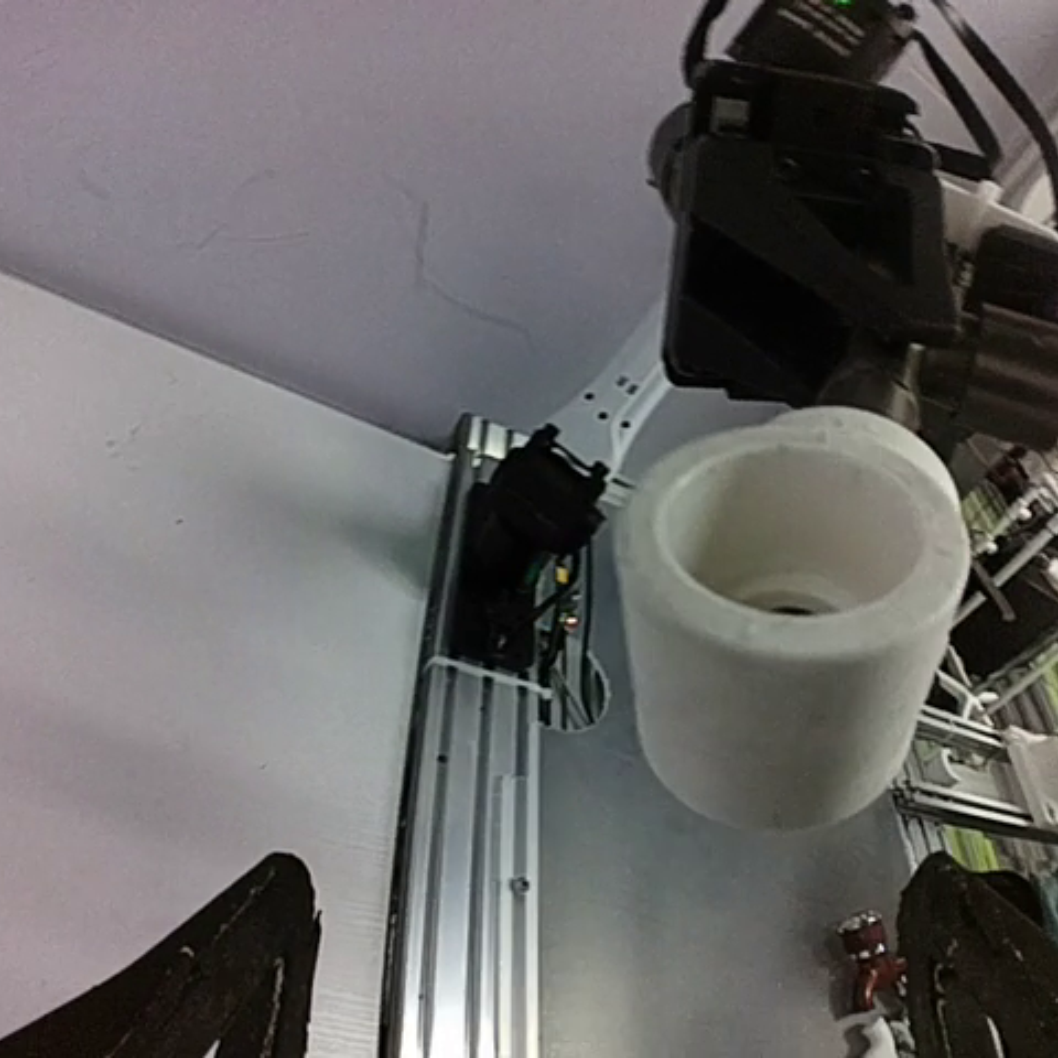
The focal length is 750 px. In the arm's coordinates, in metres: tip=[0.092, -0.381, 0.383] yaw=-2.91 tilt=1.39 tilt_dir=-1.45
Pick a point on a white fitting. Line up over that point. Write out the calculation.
White fitting: at (794, 549)
Spot straight below the gripper: below the picture
Offset right in the picture ≈ 0.007 m
Offset up in the picture ≈ 0.040 m
Picture right, in the arm's axes = (cos(yaw), sin(yaw)) = (cos(-2.91), sin(-2.91)) = (-0.973, -0.230)
Picture up, in the arm's axes = (-sin(yaw), cos(yaw)) = (0.230, -0.973)
Move = offset right × picture right + offset up × picture up = 0.007 × (-0.973, -0.230) + 0.040 × (0.230, -0.973) = (0.002, -0.041) m
New position = tip + move = (0.092, -0.381) + (0.002, -0.041) = (0.094, -0.422) m
Length of the move = √(0.002² + (-0.041)²) = 0.041 m
Lined up before the move (within 0.02 m)? 0.041 ≥ 0.02, so no
